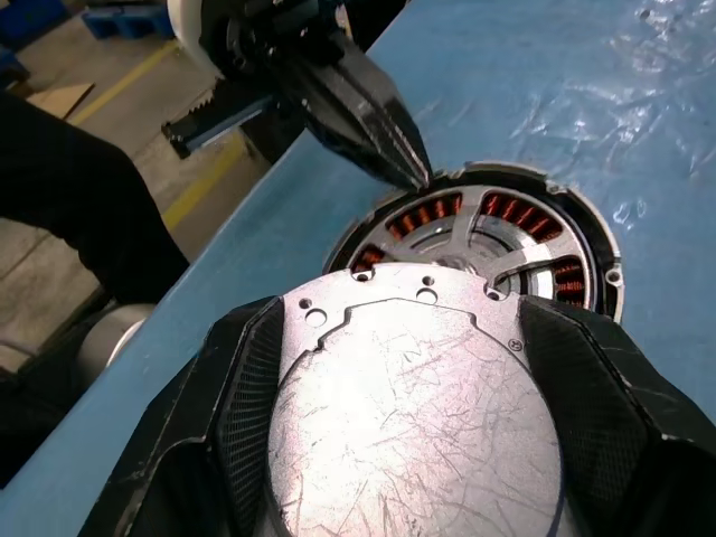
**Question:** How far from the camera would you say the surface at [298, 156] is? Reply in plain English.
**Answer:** I'd say 24.0 cm.

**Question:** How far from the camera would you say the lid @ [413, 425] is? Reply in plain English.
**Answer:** I'd say 8.2 cm.

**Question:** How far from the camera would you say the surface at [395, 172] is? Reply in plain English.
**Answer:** I'd say 14.3 cm.

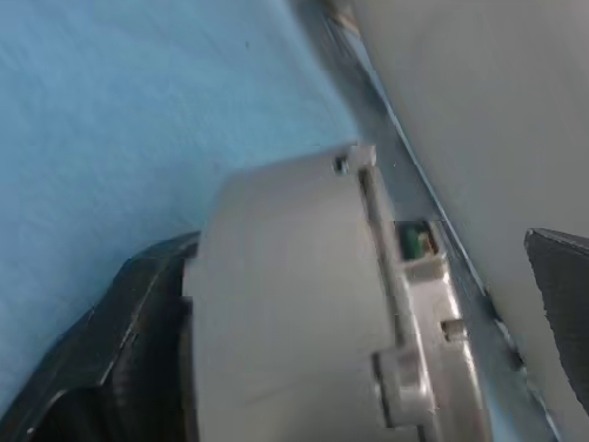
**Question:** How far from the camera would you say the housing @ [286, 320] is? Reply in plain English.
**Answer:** I'd say 6.7 cm.

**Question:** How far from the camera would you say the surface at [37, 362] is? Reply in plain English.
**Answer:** I'd say 7.6 cm.

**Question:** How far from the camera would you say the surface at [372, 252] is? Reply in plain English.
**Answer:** I'd say 7.0 cm.

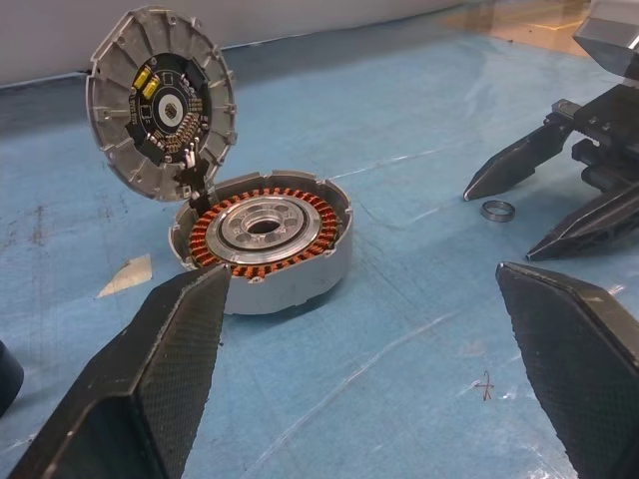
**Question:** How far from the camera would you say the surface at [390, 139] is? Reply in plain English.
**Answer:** I'd say 33.2 cm.

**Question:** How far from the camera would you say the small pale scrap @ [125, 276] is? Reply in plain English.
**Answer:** I'd say 22.2 cm.

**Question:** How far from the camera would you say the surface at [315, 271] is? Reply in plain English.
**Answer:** I'd say 17.8 cm.

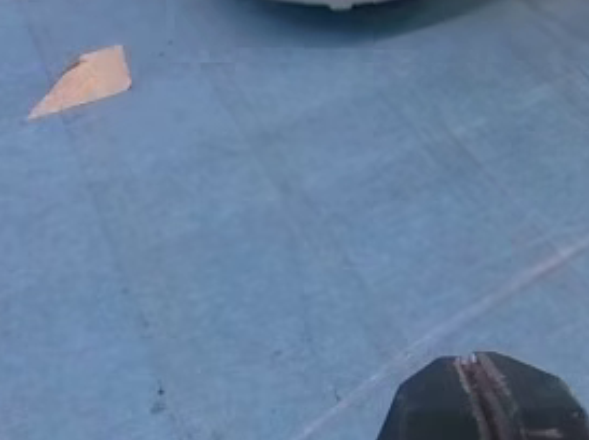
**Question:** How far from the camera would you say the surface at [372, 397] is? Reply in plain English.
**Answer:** I'd say 15.4 cm.

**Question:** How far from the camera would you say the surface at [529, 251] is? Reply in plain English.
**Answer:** I'd say 17.4 cm.

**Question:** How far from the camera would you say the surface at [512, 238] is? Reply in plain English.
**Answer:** I'd say 17.8 cm.

